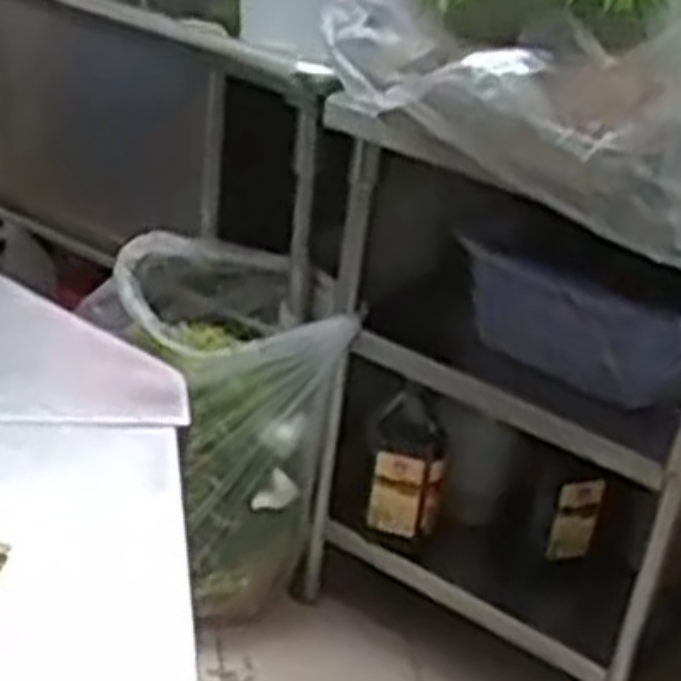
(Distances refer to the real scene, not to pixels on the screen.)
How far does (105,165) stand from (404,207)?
61.6 cm

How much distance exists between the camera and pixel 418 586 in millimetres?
1903

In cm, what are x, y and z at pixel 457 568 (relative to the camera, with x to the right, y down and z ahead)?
(16.4, 32.1, 187.7)

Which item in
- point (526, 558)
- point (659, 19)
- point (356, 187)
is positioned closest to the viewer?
point (659, 19)

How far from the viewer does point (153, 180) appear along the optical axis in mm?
2011

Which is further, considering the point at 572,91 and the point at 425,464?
the point at 425,464

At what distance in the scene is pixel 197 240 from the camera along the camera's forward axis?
6.139 feet

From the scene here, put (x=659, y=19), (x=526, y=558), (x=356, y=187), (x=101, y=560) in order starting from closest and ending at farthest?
1. (x=101, y=560)
2. (x=659, y=19)
3. (x=356, y=187)
4. (x=526, y=558)

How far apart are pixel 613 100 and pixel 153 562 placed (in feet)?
2.27

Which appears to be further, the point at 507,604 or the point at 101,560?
the point at 507,604

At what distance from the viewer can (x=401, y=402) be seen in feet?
6.11

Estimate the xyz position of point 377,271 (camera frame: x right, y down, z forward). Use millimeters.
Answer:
(48, -90, 1778)

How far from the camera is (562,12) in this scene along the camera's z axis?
138.4cm

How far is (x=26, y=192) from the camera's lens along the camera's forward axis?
2.24 m

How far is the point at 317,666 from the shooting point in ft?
6.44

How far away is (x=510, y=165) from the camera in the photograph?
1406 mm

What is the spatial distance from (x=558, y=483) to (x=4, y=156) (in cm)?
106.7

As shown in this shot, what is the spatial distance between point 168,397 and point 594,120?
60.6cm

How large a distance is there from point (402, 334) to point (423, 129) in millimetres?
407

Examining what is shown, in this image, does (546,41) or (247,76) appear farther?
(247,76)

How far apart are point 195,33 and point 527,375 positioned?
2.029 ft

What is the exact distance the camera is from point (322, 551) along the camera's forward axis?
1961 mm

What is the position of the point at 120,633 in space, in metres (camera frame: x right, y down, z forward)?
(-0.166, 0.221, 1.002)
